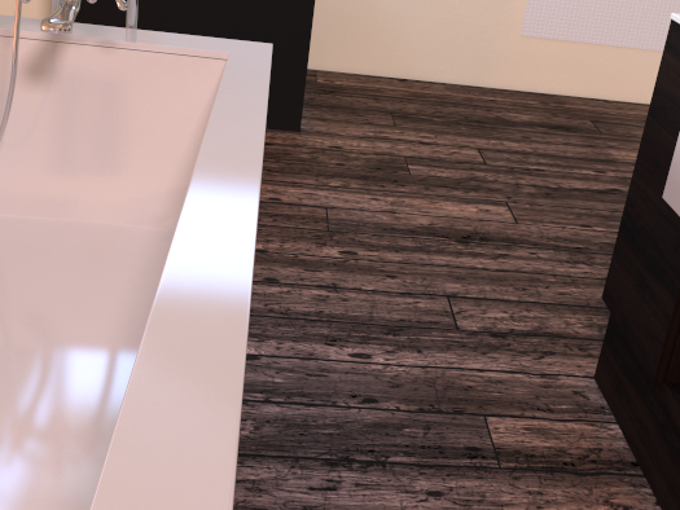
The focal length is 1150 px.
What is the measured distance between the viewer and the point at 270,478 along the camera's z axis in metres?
2.13

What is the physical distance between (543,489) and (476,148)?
238 cm

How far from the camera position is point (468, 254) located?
330 centimetres

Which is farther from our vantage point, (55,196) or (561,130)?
(561,130)

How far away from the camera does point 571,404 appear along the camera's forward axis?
2505 mm

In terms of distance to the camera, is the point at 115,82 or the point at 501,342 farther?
the point at 501,342

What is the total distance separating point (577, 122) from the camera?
4965mm

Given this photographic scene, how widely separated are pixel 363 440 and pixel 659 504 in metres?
0.59

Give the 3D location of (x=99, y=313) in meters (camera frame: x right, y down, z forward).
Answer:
(-0.41, 0.10, 2.02)

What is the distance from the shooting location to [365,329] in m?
2.76

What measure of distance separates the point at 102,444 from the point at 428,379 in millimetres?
1055

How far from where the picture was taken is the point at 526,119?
4.91 metres

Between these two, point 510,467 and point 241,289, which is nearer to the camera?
point 241,289

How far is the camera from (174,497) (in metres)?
0.89

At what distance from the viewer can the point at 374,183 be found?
384 cm

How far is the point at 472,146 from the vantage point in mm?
4400

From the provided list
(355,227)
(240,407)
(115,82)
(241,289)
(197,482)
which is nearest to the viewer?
(197,482)

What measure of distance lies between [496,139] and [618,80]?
3.91 ft

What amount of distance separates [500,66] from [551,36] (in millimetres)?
272

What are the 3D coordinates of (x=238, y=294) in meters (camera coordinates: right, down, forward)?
(-0.11, 0.04, 1.25)

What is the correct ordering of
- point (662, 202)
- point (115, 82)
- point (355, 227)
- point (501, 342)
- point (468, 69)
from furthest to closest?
point (468, 69) > point (355, 227) > point (501, 342) > point (115, 82) > point (662, 202)

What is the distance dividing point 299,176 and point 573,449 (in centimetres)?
174

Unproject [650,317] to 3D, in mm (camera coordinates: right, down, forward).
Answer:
(613, 124, 2226)
